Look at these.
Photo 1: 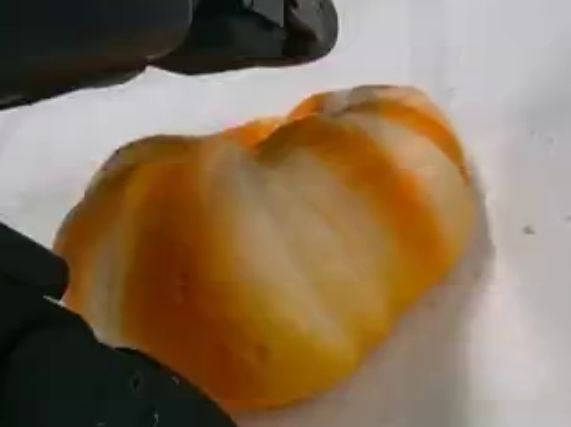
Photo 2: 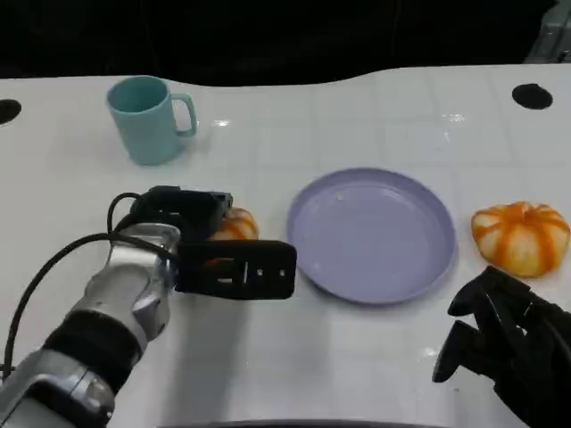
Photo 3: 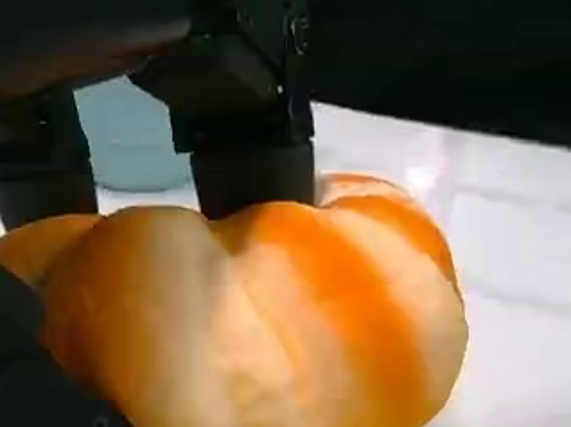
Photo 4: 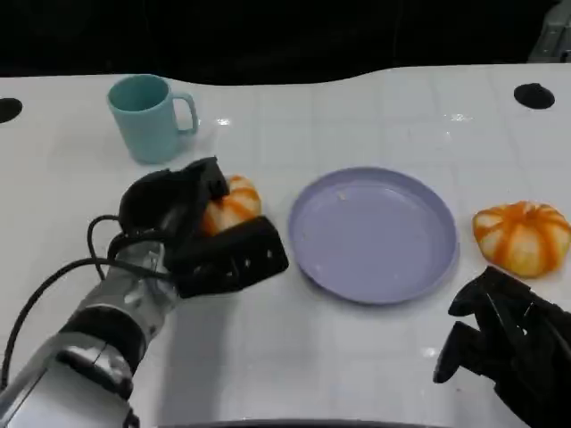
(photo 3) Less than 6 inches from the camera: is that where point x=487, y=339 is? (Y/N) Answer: N.
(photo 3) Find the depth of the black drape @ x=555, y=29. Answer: It's roughly 21.9 inches from the lens.
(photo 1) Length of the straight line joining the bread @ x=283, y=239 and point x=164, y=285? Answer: Best guess: 1.0 inches.
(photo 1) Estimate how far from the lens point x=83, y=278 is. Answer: Its depth is about 5.9 inches.
